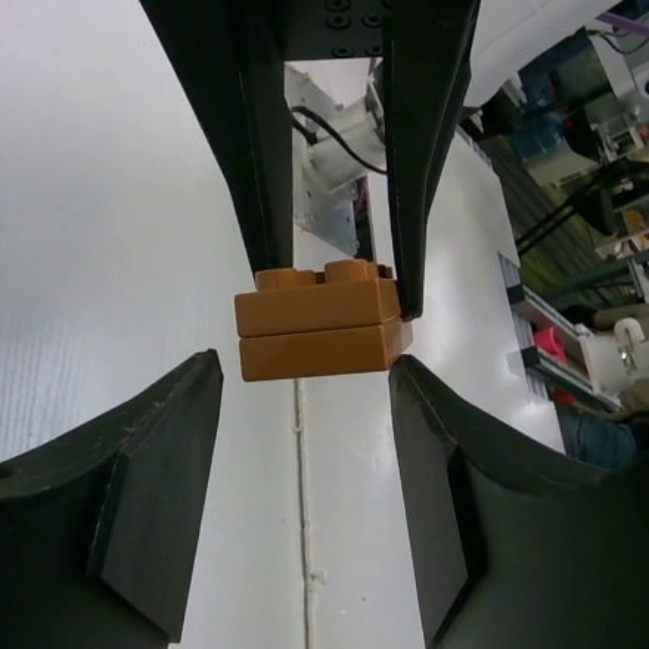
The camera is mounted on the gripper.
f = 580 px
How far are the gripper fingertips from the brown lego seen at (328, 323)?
3.0cm.
